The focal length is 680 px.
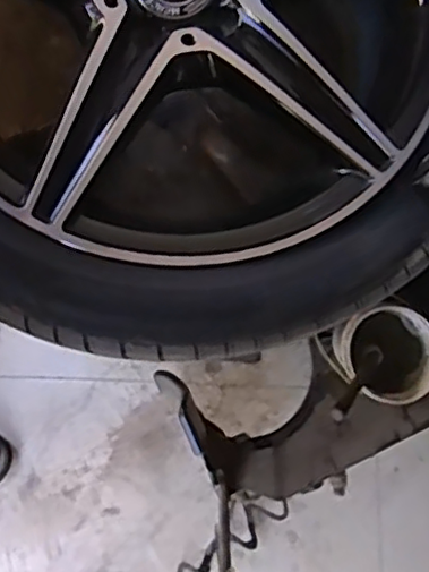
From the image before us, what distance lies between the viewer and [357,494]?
137.4 centimetres

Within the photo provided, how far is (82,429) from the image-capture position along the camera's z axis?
1.33 m

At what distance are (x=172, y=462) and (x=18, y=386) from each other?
315 millimetres

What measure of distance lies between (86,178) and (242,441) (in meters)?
0.68

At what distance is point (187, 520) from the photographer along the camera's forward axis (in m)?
1.35

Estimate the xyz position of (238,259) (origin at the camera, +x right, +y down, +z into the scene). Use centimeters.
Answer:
(1.6, -2.3, 53.3)

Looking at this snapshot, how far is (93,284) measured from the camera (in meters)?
0.50

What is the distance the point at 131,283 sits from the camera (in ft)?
1.68

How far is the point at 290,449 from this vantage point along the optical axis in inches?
43.57

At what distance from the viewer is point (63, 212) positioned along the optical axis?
50.4 centimetres

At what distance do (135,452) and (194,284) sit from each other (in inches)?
34.78

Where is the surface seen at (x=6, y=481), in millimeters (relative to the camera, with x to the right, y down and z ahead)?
(-381, 341, 1294)

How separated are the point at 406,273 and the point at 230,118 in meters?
0.29

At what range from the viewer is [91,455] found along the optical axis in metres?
1.33

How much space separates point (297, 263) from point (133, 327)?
13.5 centimetres

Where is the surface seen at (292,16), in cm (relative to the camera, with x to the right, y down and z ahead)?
(9.5, -32.3, 78.3)

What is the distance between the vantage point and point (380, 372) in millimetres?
990
